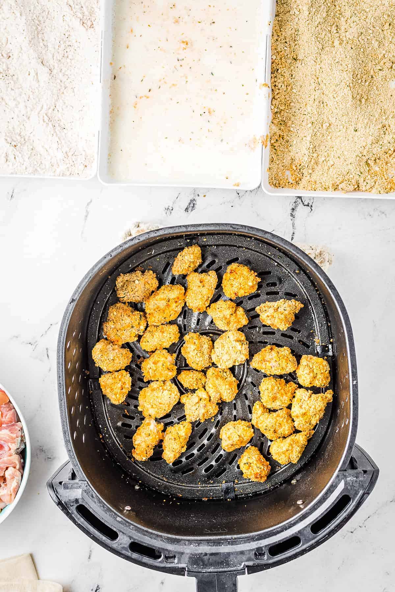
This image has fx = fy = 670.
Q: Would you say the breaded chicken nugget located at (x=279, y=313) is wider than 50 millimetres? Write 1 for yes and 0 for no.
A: 0
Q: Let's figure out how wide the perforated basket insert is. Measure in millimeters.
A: 221 millimetres
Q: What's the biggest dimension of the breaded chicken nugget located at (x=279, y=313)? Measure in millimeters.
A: 37 millimetres
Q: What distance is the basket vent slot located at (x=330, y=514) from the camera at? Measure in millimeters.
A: 505 millimetres
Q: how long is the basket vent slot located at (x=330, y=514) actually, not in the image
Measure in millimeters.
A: 39 millimetres
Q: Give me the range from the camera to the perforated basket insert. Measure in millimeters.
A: 579 millimetres
